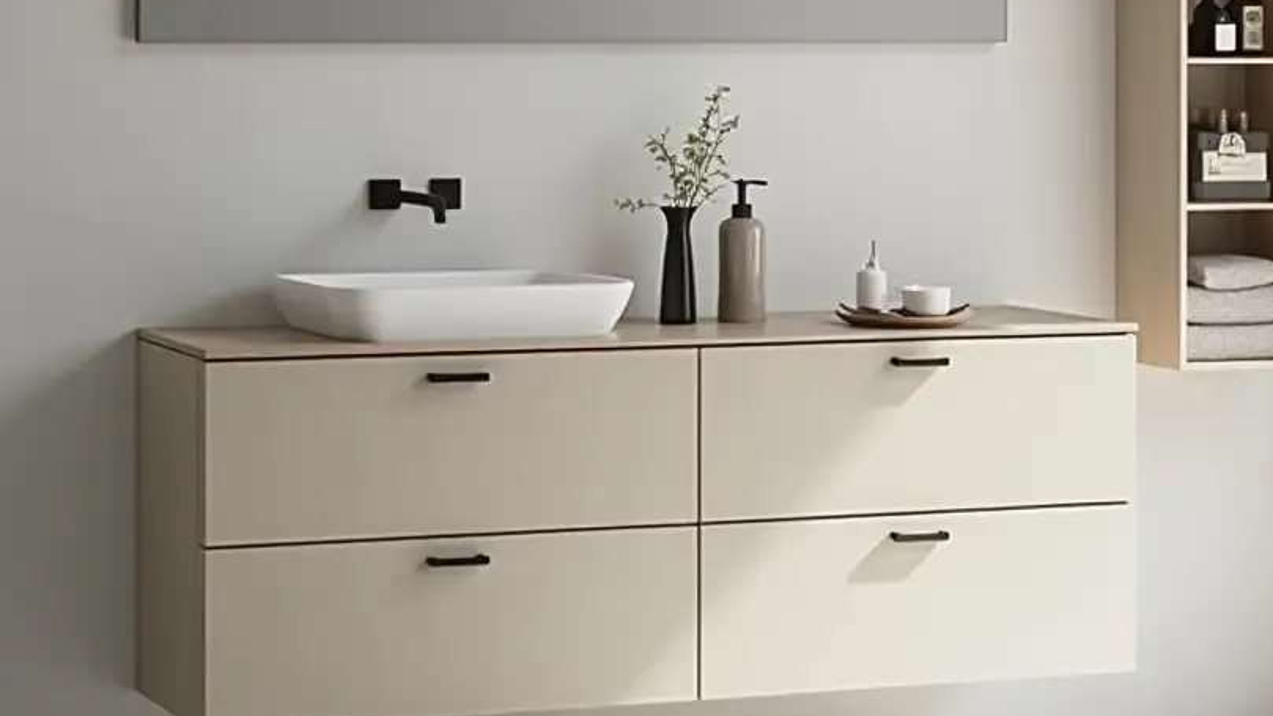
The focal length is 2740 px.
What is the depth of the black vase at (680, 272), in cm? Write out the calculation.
Opposite edges: (678, 205), (677, 325)
Physical span ~ 20.8 cm
Span in the image = sqrt((678 - 677)**2 + (325 - 205)**2) = 120 px
Depth = focal length * physical span / span in the image = 2740 * 20.8 / 120 = 474.9 cm
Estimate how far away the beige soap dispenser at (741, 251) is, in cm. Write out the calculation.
Opposite edges: (742, 179), (741, 324)
Physical span ~ 25.2 cm
Span in the image = sqrt((742 - 741)**2 + (324 - 179)**2) = 145 px
Depth = focal length * physical span / span in the image = 2740 * 25.2 / 145 = 476.2 cm
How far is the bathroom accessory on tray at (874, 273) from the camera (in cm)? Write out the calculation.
Opposite edges: (873, 241), (871, 313)
Physical span ~ 12.4 cm
Span in the image = sqrt((873 - 871)**2 + (313 - 241)**2) = 72 px
Depth = focal length * physical span / span in the image = 2740 * 12.4 / 72 = 471.9 cm
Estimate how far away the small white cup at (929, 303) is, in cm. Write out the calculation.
Opposite edges: (901, 301), (951, 301)
Physical span ~ 8.6 cm
Span in the image = 951 - 901 = 50 px
Depth = focal length * physical span / span in the image = 2740 * 8.6 / 50 = 471.3 cm
